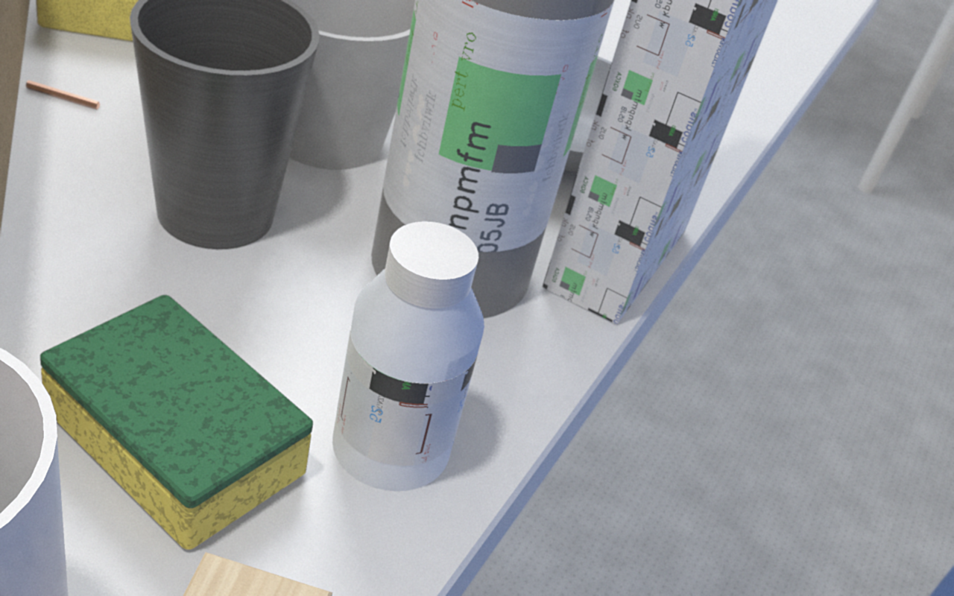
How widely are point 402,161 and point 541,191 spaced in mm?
60

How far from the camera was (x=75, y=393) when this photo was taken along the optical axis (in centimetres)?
39.6

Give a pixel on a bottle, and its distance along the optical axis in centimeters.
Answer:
(409, 360), 38.3 centimeters

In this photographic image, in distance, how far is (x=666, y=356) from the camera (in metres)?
1.691

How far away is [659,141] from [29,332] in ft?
0.869

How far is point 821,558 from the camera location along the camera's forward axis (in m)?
1.456

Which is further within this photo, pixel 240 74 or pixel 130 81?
pixel 130 81

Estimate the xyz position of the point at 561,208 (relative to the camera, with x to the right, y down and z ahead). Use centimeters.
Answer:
(4.4, -4.6, 58.6)

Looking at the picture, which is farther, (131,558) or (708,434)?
(708,434)

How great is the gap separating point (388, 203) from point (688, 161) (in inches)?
5.14

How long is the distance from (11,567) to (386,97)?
12.94 inches

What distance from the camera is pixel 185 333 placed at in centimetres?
42.6

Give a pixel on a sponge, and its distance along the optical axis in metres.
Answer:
(177,418), 0.395 metres

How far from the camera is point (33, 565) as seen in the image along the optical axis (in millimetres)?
282

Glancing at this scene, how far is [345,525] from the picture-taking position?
1.351 ft

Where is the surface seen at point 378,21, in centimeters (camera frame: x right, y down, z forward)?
(-5.1, -14.2, 58.3)

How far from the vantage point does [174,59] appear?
1.440 ft

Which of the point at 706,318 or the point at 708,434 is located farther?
the point at 706,318

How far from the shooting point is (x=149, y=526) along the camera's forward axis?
15.56 inches
